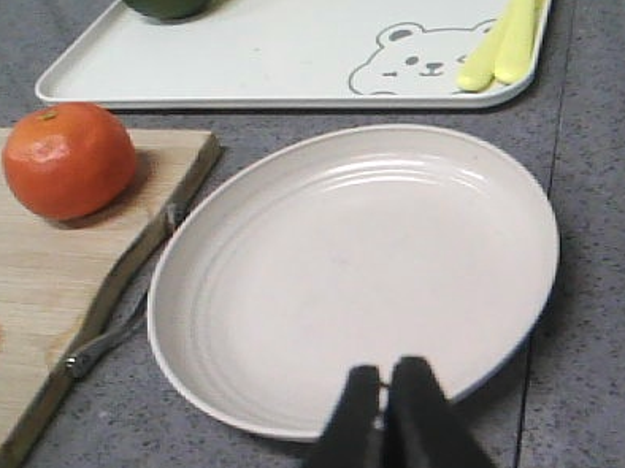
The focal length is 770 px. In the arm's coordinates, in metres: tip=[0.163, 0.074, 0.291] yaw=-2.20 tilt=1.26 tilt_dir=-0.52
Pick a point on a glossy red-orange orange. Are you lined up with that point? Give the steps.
Glossy red-orange orange: at (69, 161)
Going straight down, the gripper lands: below the image
Offset right in the image ~ -0.218 m
Offset up in the image ~ 0.286 m
Image right, in the arm's axes = (cos(yaw), sin(yaw)) = (cos(-2.20), sin(-2.20)) = (-0.589, -0.808)
Image up, in the arm's axes = (-sin(yaw), cos(yaw)) = (0.808, -0.589)
Move = offset right * image right + offset up * image up = -0.218 * (-0.589, -0.808) + 0.286 * (0.808, -0.589) = (0.359, 0.008) m
New position = tip + move = (0.163, 0.074) + (0.359, 0.008) = (0.522, 0.082) m
Distance to move = sqrt(0.359**2 + 0.008**2) = 0.359 m
Lined up (within 0.02 m)? 0.359 >= 0.02, so no
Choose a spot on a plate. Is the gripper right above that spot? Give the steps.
Plate: at (376, 245)
Going straight down, the gripper lands: below the image
Offset right in the image ~ -0.061 m
Offset up in the image ~ 0.229 m
Image right, in the arm's axes = (cos(yaw), sin(yaw)) = (cos(-2.20), sin(-2.20)) = (-0.589, -0.808)
Image up, in the arm's axes = (-sin(yaw), cos(yaw)) = (0.808, -0.589)
Move = offset right * image right + offset up * image up = -0.061 * (-0.589, -0.808) + 0.229 * (0.808, -0.589) = (0.221, -0.086) m
New position = tip + move = (0.163, 0.074) + (0.221, -0.086) = (0.384, -0.012) m
Distance to move = sqrt(0.221**2 + (-0.086)**2) = 0.237 m
Lined up (within 0.02 m)? 0.237 >= 0.02, so no
